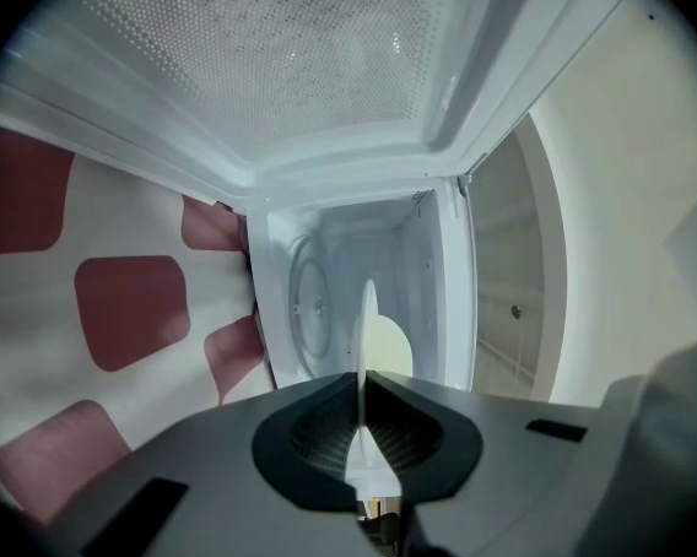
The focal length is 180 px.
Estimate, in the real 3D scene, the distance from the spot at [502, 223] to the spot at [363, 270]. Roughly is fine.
332 cm
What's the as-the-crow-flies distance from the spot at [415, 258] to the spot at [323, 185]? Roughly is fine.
24 cm
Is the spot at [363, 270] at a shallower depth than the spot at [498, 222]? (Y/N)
Y
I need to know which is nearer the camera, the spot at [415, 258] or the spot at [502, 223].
the spot at [415, 258]
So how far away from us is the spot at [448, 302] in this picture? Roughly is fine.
18 cm
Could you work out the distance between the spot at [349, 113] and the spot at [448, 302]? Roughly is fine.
18 cm
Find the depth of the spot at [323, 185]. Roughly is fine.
16 cm
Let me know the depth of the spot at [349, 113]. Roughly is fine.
9 cm
